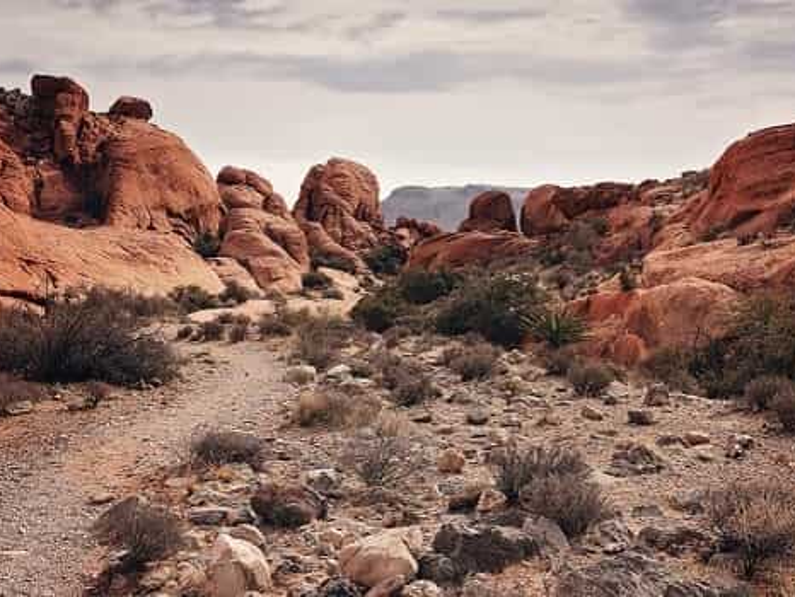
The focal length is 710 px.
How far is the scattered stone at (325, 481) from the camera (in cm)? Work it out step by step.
Endpoints: (304, 479), (341, 479)
Physical span ≈ 37.8 cm
Span in pixels = 341 - 304 = 37 px
Depth = focal length × physical span / span in pixels = 710 × 37.8 / 37 = 725.4 cm
